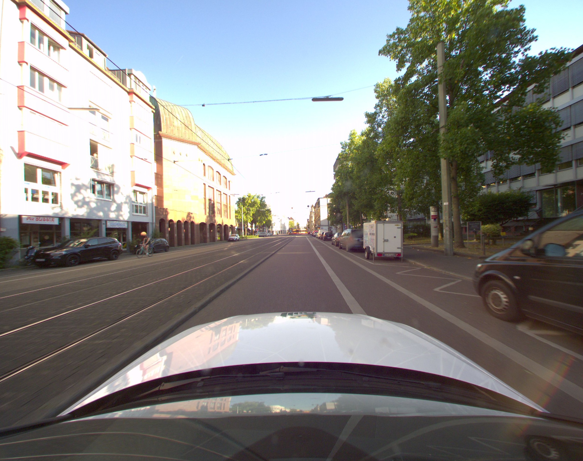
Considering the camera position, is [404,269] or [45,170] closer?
[404,269]

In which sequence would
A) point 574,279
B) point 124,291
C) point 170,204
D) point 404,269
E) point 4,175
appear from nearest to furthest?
point 574,279 → point 124,291 → point 404,269 → point 4,175 → point 170,204

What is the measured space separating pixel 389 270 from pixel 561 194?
2384cm

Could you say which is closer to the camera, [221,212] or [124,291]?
[124,291]

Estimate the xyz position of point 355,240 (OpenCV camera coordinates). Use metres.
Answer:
(4.30, 0.78, 15.62)

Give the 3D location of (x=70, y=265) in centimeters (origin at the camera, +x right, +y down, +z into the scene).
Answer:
(-1365, 216, 1321)

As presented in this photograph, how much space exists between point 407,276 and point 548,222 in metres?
4.55

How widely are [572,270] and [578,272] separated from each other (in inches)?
2.3

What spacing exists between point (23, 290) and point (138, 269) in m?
3.37

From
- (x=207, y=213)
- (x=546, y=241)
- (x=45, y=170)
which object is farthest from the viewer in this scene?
(x=207, y=213)

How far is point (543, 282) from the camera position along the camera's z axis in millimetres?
3017

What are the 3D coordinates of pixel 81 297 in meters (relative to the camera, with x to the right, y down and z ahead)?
(-5.29, 1.66, 5.41)

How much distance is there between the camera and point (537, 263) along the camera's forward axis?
10.1 ft

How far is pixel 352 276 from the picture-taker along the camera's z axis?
7403 mm

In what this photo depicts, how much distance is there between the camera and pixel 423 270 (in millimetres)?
8490

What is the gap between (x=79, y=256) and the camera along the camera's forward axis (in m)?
13.7

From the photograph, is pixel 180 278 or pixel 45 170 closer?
pixel 180 278

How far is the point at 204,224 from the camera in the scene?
3821 centimetres

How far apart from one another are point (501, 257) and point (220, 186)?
153 feet

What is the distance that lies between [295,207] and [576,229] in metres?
35.1

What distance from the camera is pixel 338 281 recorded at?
6.64 m

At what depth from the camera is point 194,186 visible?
1366 inches

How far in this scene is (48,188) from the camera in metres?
14.9
